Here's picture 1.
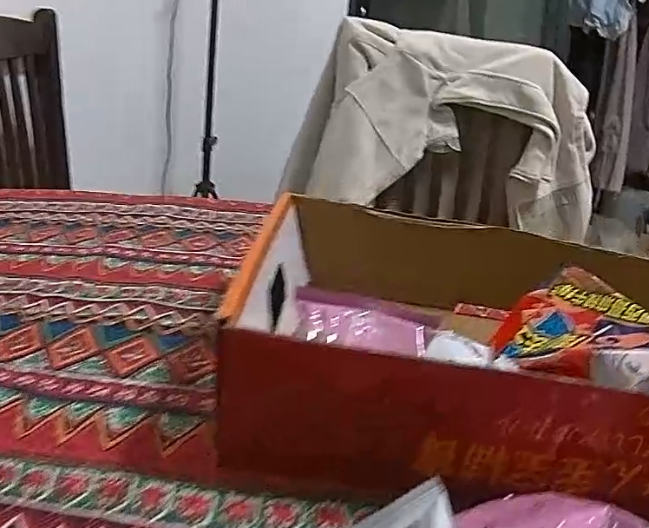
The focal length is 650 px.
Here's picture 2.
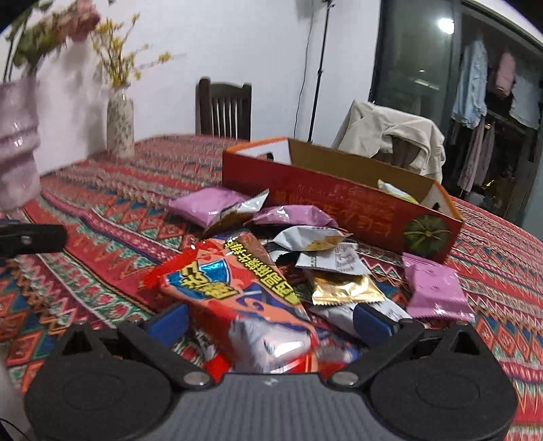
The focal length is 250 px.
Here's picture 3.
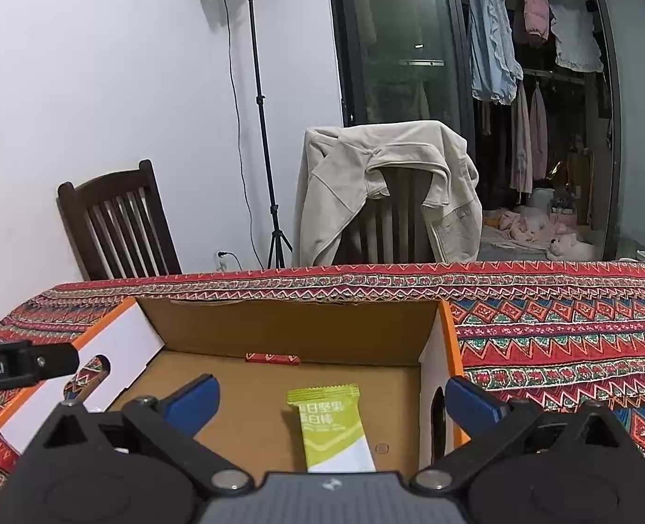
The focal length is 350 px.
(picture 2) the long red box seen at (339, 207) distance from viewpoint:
293 mm
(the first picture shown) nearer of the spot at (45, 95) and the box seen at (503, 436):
The box seen at (503, 436)
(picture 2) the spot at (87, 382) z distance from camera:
43 mm
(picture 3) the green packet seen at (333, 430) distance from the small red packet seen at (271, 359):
129 mm
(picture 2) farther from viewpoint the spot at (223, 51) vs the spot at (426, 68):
The spot at (426, 68)
